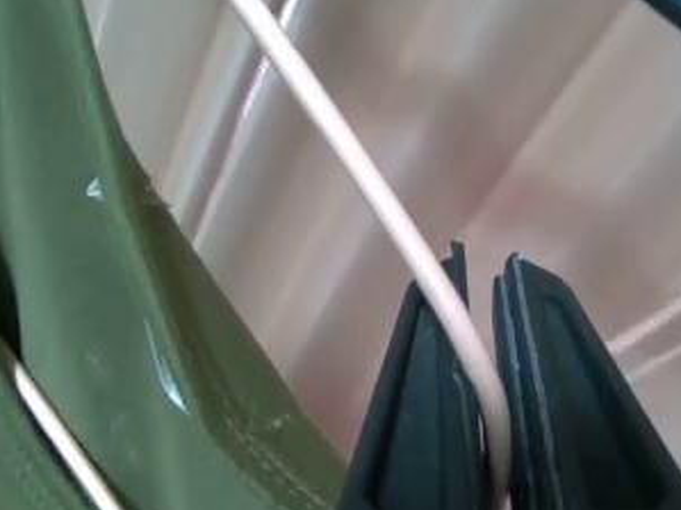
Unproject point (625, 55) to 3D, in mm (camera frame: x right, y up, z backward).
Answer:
(230, 160, -580)

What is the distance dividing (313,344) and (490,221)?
0.31 meters

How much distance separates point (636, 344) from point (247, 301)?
18.93 inches

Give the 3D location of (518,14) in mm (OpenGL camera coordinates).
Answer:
(148, 197, -606)

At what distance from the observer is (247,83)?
0.77 metres

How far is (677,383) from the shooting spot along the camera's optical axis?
2.259ft

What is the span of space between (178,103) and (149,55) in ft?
0.18

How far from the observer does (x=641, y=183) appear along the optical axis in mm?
619

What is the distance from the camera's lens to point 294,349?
945 millimetres

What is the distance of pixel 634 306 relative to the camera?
67.6 cm

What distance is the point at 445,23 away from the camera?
63.9 cm

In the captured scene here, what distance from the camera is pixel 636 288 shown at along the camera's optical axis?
66.5 cm

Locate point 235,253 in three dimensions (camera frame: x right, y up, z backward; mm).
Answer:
(-121, 0, -907)

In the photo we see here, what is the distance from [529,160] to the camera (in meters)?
0.66

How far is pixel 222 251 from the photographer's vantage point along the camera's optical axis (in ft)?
3.02
